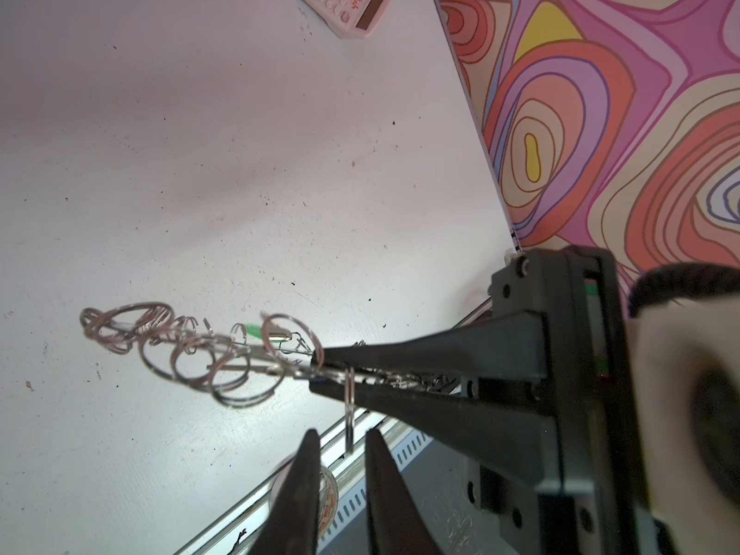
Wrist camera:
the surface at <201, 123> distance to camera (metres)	0.382
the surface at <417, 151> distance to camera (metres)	0.573
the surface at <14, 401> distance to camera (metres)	0.279
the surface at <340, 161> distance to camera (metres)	0.487
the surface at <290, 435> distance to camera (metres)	0.425
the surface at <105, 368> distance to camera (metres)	0.318
